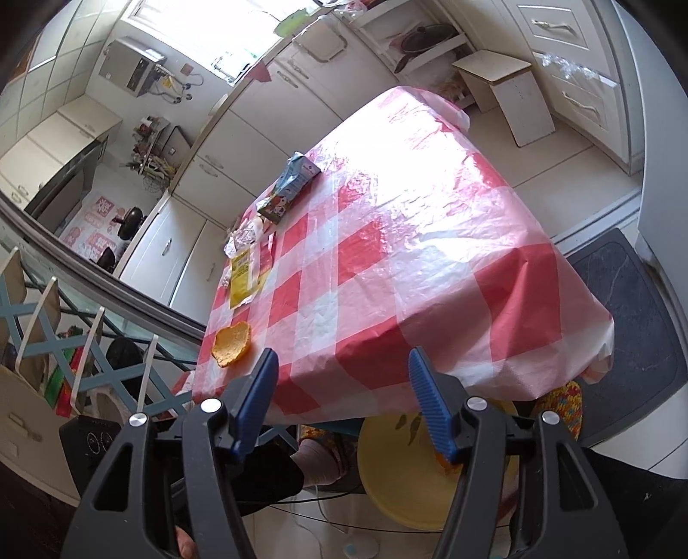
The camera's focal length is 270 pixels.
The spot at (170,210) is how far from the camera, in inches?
About 56.1 in
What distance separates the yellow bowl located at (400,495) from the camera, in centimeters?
About 28.8 cm
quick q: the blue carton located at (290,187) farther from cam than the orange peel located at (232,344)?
Yes
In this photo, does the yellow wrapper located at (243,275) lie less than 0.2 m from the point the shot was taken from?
No
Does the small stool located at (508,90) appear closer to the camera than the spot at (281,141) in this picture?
Yes
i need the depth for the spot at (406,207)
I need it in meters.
About 0.221 m
